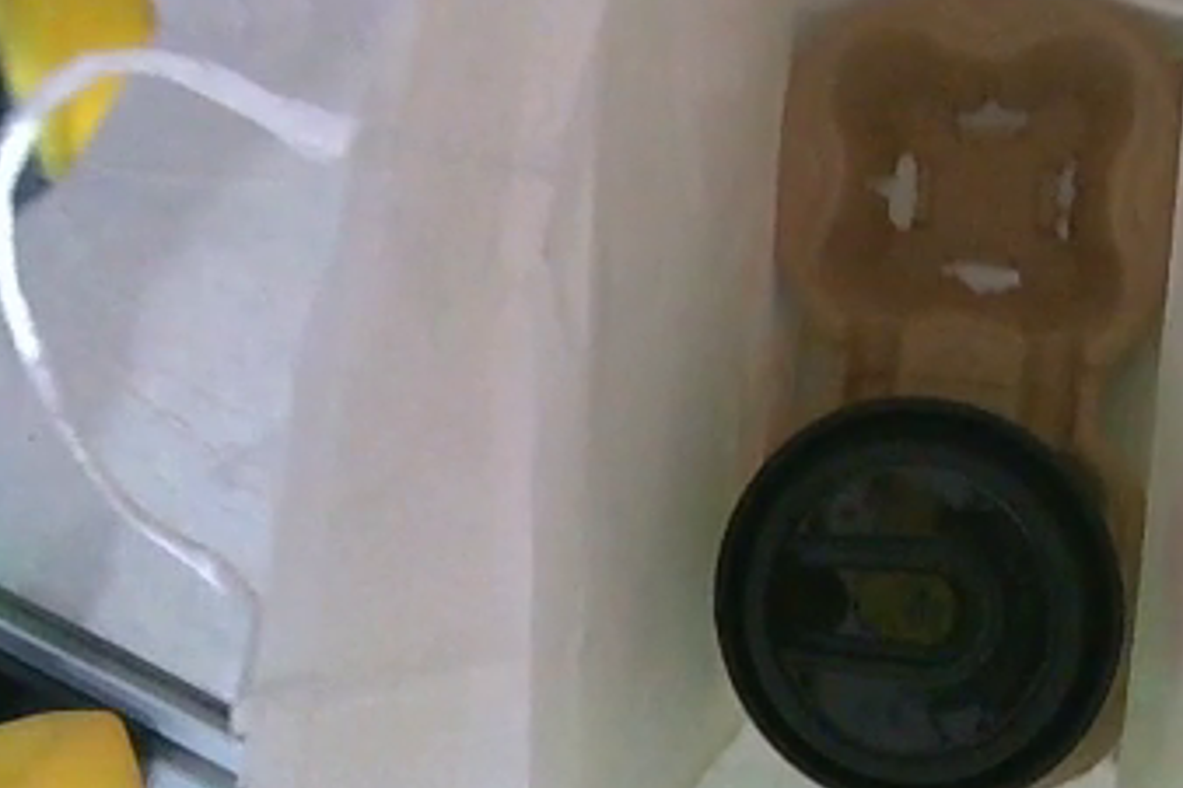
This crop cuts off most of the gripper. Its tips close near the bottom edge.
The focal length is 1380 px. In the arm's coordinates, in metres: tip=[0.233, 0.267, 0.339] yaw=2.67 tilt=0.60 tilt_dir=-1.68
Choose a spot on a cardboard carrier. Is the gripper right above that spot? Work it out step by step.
Cardboard carrier: at (988, 173)
Going straight down, the gripper lands at: (975, 514)
Gap right in the picture ≈ -0.001 m
Gap up in the picture ≈ 0.089 m
Picture right, in the arm's axes = (cos(yaw), sin(yaw)) = (cos(2.67), sin(2.67)) = (-0.891, 0.454)
Picture up, in the arm's axes = (-sin(yaw), cos(yaw)) = (-0.454, -0.891)
Move = gap right × picture right + gap up × picture up = -0.001 × (-0.891, 0.454) + 0.089 × (-0.454, -0.891) = (-0.040, -0.080) m
Target = tip + move = (0.233, 0.267) + (-0.040, -0.080) = (0.193, 0.187) m
Distance to move = √((-0.040)² + (-0.080)²) = 0.089 m
Lined up (within 0.02 m)? 0.089 ≥ 0.02, so no
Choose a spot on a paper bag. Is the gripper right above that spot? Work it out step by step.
Paper bag: at (498, 330)
Going straight down, the gripper lands at: (975, 514)
Gap right in the picture ≈ -0.063 m
Gap up in the picture ≈ 0.036 m
Picture right, in the arm's axes = (cos(yaw), sin(yaw)) = (cos(2.67), sin(2.67)) = (-0.891, 0.454)
Picture up, in the arm's axes = (-sin(yaw), cos(yaw)) = (-0.454, -0.891)
Move = gap right × picture right + gap up × picture up = -0.063 × (-0.891, 0.454) + 0.036 × (-0.454, -0.891) = (0.040, -0.061) m
Target = tip + move = (0.233, 0.267) + (0.040, -0.061) = (0.273, 0.206) m
Distance to move = √(0.040² + (-0.061)²) = 0.073 m
Lined up (within 0.02 m)? 0.073 ≥ 0.02, so no
